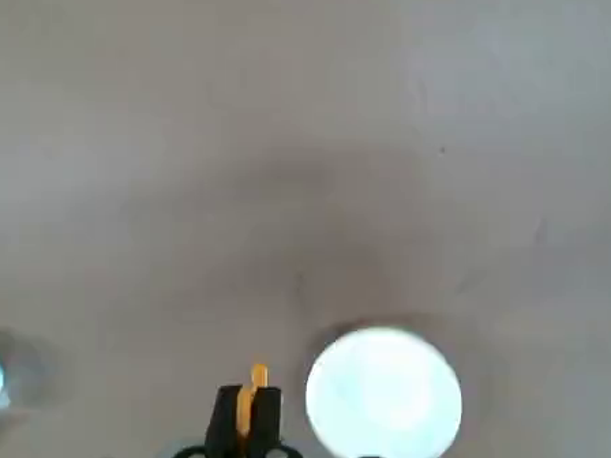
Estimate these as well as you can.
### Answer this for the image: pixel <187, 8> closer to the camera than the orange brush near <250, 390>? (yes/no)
No

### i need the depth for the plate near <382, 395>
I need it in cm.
About 44.9 cm

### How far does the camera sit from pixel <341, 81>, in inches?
About 16.4 in

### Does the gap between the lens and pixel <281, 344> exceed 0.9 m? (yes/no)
No

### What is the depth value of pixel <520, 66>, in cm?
About 39.4 cm

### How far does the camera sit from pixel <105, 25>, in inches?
About 17.1 in

